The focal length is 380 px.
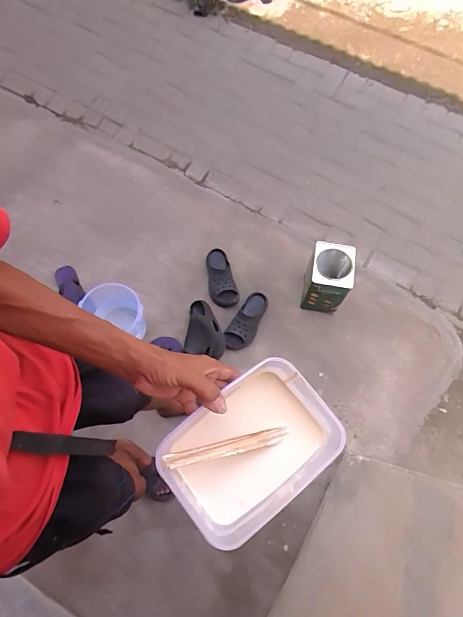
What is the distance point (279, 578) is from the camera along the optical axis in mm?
1208

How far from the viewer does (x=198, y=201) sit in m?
1.748

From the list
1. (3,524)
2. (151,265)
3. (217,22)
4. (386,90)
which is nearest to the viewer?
(3,524)

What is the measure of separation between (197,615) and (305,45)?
2.733 metres

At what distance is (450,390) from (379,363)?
0.312 metres

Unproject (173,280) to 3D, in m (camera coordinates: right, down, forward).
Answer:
(-0.240, -0.113, 1.572)

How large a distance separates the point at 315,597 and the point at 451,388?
94.7cm

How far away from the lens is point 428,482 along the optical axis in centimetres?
69.8

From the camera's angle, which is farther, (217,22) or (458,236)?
(217,22)

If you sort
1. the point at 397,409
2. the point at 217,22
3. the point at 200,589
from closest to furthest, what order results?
the point at 200,589, the point at 397,409, the point at 217,22

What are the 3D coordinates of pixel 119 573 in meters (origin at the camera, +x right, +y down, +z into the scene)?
(-0.367, 0.871, 1.229)

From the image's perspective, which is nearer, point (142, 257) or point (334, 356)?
point (334, 356)

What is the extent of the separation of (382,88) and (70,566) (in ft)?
8.210

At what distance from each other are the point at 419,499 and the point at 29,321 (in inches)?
27.46

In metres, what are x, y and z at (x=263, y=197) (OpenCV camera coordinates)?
(0.150, -0.518, 1.793)

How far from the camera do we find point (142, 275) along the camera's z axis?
1.597 meters

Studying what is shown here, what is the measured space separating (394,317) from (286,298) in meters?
0.456

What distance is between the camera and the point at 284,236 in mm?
1660

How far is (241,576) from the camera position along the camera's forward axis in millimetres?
1228

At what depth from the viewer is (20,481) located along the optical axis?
0.434 metres

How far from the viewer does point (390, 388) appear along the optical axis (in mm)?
1425

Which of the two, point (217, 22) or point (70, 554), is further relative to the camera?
point (217, 22)

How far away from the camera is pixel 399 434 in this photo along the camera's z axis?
142.1cm
